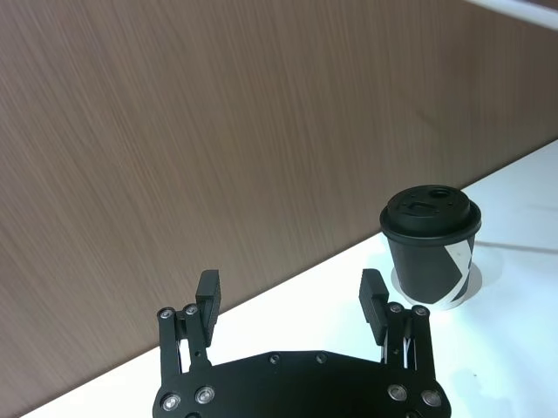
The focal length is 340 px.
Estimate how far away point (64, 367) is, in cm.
36.4
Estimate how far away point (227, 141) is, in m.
0.367
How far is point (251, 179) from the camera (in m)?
0.391
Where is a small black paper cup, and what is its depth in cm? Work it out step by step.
Position in the image: (431, 222)
Endpoints: (386, 236), (472, 254)
Apparent size = sqrt((472 - 386)**2 + (254 - 236)**2) = 88 px
Real size ~ 7.8 cm
Distance from the camera = focal length * real size / apparent size = 340 * 7.8 / 88 = 30.1 cm
